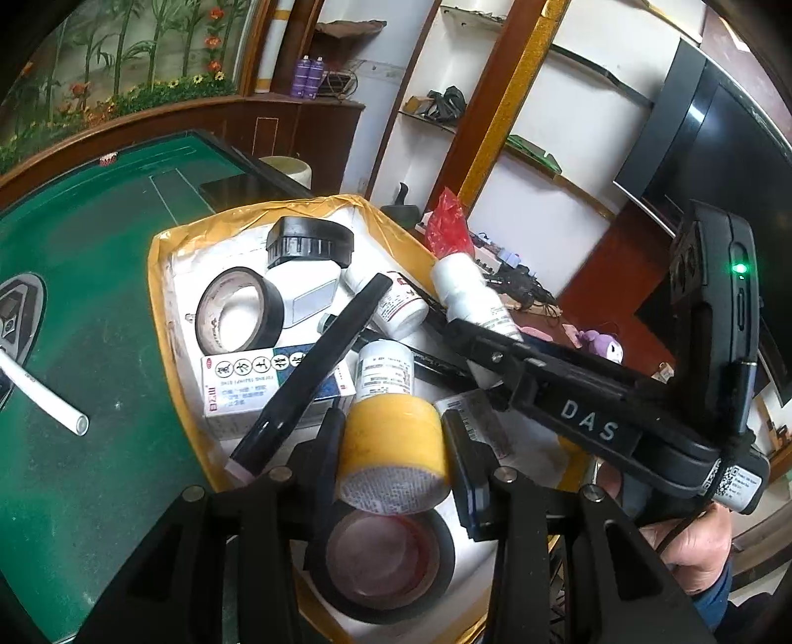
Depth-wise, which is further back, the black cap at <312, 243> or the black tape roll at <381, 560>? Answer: black cap
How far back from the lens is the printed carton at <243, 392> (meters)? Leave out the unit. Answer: 0.129
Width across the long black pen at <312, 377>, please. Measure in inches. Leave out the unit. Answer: 0.6
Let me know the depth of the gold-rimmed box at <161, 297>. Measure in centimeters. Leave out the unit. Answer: 13.6
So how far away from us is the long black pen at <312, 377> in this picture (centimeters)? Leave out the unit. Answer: 13.3
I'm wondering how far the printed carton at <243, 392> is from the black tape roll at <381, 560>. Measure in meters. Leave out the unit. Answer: 0.097
